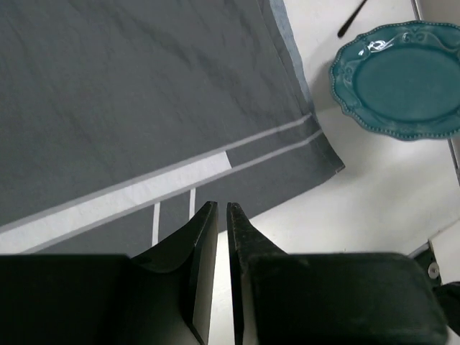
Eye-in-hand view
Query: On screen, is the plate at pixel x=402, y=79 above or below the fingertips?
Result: above
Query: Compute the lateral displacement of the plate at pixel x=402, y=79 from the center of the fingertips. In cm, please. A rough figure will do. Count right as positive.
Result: 24
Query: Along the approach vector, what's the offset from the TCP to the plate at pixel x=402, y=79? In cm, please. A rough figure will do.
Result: 26
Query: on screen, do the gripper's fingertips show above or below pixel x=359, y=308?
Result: above
